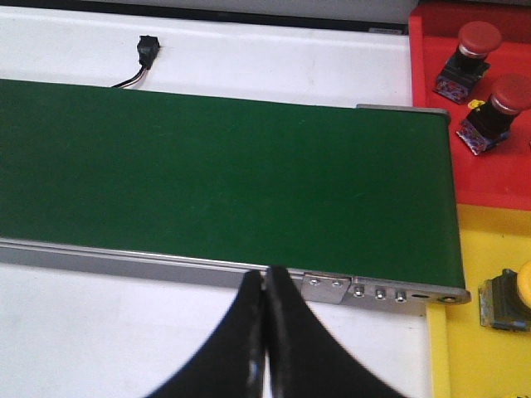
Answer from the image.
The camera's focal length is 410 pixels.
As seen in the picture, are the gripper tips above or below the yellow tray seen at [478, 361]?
above

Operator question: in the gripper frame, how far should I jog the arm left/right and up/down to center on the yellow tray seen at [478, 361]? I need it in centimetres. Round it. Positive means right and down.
[16, 17]

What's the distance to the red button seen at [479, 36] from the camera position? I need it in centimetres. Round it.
38

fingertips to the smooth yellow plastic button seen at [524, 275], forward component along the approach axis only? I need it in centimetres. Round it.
14

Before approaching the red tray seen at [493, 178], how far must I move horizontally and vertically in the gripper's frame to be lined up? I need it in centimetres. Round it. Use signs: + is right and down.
[22, 6]

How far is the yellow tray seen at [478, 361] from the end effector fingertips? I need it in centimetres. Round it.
28

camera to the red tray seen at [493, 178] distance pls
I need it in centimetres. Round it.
39

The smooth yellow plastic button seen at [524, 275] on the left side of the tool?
no

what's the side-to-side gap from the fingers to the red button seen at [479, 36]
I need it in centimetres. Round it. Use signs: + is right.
19

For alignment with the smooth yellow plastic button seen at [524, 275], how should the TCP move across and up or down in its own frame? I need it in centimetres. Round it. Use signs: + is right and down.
[17, 8]

